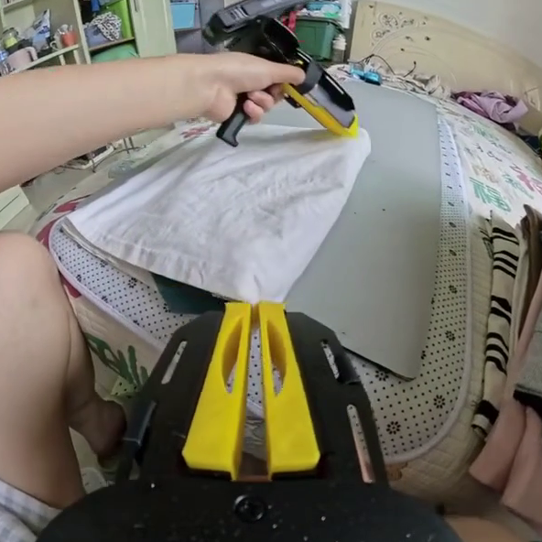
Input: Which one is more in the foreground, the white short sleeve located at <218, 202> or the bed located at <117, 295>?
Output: The bed
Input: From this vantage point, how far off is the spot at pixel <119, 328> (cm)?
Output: ~22.1cm
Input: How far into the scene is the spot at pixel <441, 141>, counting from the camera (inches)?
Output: ~22.7in
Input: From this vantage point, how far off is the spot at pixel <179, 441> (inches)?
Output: ~2.1in
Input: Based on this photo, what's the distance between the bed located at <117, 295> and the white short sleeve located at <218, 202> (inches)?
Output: ~6.0in
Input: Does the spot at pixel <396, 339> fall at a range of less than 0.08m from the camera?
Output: No
